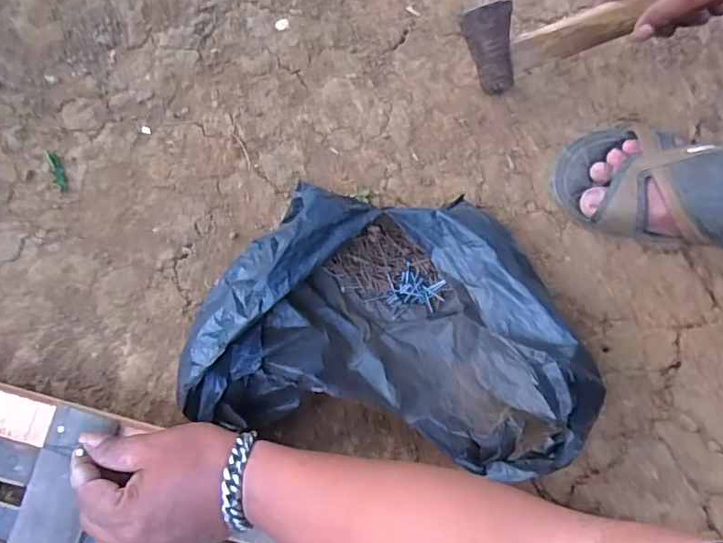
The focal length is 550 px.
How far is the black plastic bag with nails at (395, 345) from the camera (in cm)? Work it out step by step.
Edges: (193, 319), (604, 400)
Actual size ≈ 34.4 cm
Size in the image = √((604 - 193)² + (400 - 319)²) = 419 px
Distance = focal length × actual size / size in the image = 550 × 34.4 / 419 = 45.2 cm
